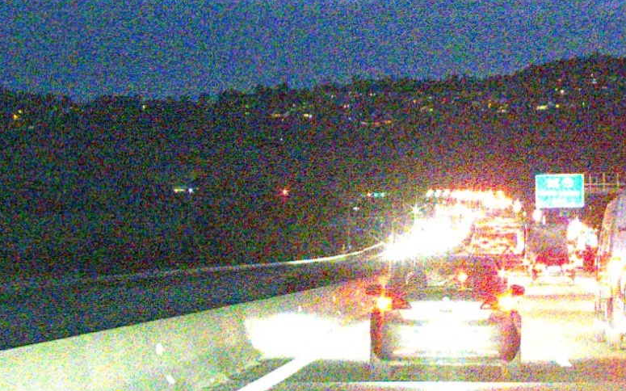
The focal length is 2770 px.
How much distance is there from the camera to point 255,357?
3454 centimetres

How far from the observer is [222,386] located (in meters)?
29.9

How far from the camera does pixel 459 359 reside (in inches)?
1208

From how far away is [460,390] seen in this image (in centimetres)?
2887
